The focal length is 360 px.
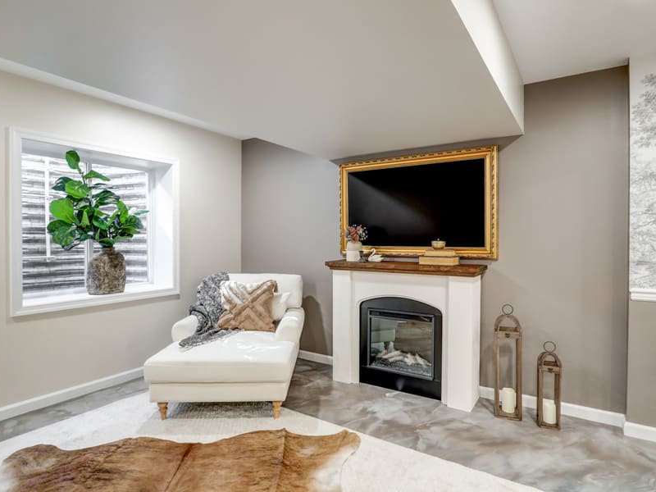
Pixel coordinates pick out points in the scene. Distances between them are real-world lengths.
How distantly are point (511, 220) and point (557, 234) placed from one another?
33 cm

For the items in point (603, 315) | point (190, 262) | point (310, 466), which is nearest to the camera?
point (310, 466)

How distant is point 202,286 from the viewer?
140 inches

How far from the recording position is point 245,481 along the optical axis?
193cm

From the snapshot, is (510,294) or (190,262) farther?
(190,262)

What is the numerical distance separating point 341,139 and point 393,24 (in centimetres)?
166

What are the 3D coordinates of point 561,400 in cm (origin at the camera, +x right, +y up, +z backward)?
(172, -114, -259)

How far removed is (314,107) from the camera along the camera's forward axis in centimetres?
223

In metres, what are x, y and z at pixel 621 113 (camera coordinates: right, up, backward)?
(2.01, 0.91, -2.39)

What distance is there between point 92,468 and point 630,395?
132 inches

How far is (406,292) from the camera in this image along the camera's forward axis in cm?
303

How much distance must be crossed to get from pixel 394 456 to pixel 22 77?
3.75 m

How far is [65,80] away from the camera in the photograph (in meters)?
2.83

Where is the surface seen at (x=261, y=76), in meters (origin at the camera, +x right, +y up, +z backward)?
(-0.33, 0.85, -1.81)

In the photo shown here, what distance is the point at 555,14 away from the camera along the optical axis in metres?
1.86

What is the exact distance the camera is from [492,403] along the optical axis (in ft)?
9.39

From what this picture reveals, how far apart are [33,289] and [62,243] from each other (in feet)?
1.63

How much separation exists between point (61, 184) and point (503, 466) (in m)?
3.79

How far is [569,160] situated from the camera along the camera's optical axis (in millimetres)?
2573

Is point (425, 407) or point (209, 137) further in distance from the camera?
point (209, 137)

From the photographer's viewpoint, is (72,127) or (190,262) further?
(190,262)

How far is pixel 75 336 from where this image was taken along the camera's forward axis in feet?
10.0

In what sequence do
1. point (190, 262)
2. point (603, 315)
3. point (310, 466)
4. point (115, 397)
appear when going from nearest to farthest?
1. point (310, 466)
2. point (603, 315)
3. point (115, 397)
4. point (190, 262)
